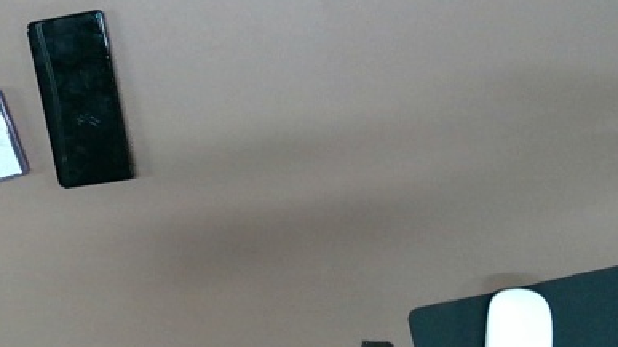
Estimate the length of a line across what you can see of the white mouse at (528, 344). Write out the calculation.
Physical span: about 5.8 cm
Edge pixels: (486, 344), (551, 344)
Span in the image = 551 - 486 = 65 px
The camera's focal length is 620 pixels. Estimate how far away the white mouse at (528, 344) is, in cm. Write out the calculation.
Distance = focal length * physical span / span in the image = 620 * 5.8 / 65 = 55.3 cm
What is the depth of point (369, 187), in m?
0.569
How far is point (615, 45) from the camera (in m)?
0.532
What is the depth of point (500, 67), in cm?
54.2
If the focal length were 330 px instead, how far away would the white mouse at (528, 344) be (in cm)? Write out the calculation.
Distance = focal length * physical span / span in the image = 330 * 5.8 / 65 = 29.4 cm
